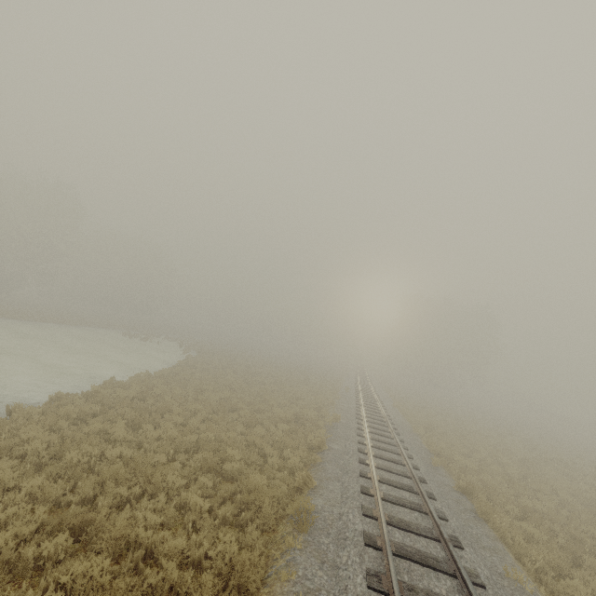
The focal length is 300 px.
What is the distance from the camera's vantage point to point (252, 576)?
5.39 meters

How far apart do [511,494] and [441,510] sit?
21.0ft

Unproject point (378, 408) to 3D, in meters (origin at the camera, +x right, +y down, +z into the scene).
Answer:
(6.47, 8.86, 23.92)

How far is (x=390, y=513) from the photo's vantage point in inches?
326

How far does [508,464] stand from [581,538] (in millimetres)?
7855

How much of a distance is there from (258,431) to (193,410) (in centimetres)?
333

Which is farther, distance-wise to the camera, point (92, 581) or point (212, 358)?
point (212, 358)

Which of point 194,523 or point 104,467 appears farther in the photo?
point 104,467

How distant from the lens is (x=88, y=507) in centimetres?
643

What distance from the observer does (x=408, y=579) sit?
593cm

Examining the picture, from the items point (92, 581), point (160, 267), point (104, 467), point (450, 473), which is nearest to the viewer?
point (92, 581)

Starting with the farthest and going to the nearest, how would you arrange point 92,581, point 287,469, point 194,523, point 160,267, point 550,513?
point 160,267 > point 550,513 > point 287,469 > point 194,523 > point 92,581

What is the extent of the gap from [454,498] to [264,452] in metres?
7.05

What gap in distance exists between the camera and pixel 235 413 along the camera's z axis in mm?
14594

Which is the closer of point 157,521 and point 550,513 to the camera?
point 157,521

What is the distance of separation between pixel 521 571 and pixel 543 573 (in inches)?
48.1

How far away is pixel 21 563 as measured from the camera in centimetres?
487
